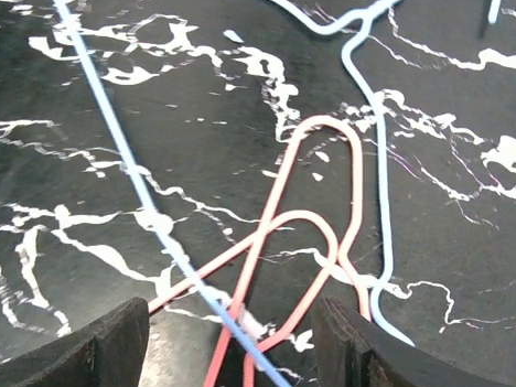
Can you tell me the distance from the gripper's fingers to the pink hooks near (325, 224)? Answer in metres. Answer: It's 0.085 m.
